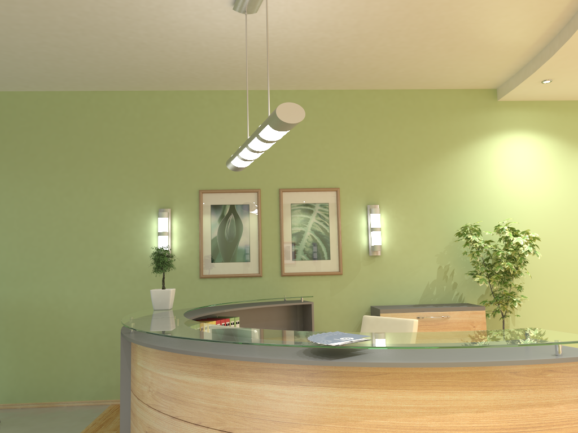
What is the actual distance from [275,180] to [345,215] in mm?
908

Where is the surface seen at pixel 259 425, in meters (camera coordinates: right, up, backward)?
(-0.12, -0.89, -2.12)

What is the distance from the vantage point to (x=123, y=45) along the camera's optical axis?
460 cm

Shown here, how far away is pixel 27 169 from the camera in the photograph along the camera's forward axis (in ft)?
18.4

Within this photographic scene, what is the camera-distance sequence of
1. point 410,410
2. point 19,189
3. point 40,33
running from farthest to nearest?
1. point 19,189
2. point 40,33
3. point 410,410

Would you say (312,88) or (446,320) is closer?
(446,320)

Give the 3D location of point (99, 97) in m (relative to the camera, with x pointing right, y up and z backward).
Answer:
(-2.18, 1.36, -5.74)

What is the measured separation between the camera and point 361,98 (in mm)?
5900

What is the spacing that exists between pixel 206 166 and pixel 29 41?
2.11 m

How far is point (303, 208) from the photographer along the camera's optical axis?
573 cm

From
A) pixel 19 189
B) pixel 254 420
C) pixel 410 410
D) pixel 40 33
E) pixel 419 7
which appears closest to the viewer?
pixel 410 410

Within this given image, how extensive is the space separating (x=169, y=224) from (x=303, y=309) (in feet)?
5.81

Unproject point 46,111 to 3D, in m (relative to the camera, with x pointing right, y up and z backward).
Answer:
(-2.75, 1.19, -5.69)

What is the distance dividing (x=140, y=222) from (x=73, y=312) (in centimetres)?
121

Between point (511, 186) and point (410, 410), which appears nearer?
point (410, 410)

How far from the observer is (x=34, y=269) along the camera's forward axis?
5511mm

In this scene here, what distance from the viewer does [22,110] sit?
567 centimetres

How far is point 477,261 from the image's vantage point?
5381 mm

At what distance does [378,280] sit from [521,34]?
2866mm

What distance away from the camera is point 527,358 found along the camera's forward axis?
1.91m

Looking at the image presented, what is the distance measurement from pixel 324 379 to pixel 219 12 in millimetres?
3144

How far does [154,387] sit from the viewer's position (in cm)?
260
